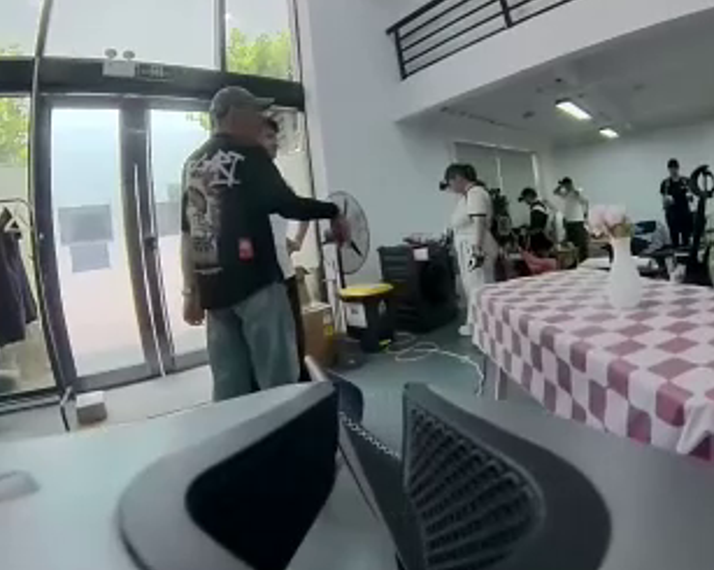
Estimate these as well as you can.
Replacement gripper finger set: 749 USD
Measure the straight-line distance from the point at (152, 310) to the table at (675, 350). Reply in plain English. The table at (675, 350) lies at a distance from the point at (152, 310) of about 10.0 ft.
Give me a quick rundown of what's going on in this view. It's a bright, high-ceilinged indoor space with glass doors on the left and a railed upper level at the top right. Several people are standing around, some in the foreground near the doors and others further back on the right. Dark gripper parts fill the bottom of the frame, and a cloth-covered table with a vase sits on the right.
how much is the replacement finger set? 749 USD
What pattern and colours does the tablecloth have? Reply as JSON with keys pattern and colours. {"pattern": "checkered", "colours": ["dusty red", "white"]}
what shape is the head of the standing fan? Round
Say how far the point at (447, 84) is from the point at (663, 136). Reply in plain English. The point at (447, 84) and the point at (663, 136) sit about 12.1 ft from each other.
